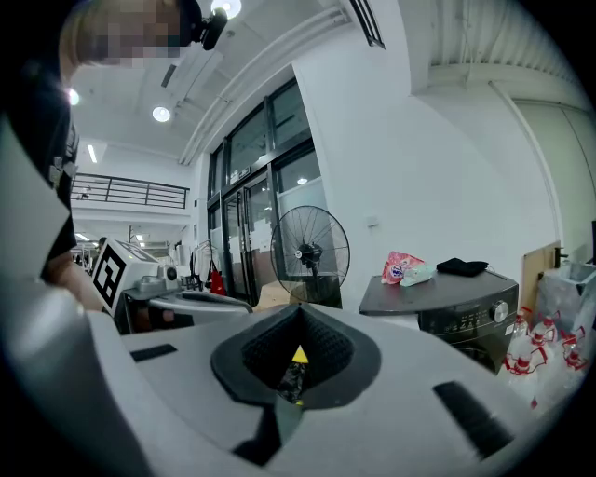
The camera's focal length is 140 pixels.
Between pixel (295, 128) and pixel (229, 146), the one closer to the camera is pixel (295, 128).
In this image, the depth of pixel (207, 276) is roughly 2.60 metres.
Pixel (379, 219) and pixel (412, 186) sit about 0.39 metres from each other.
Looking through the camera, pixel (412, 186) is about 0.94 metres away.
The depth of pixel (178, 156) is 3.60 metres.
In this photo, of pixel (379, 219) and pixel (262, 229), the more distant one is pixel (262, 229).
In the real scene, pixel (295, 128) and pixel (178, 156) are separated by 4.49 metres, point to point.
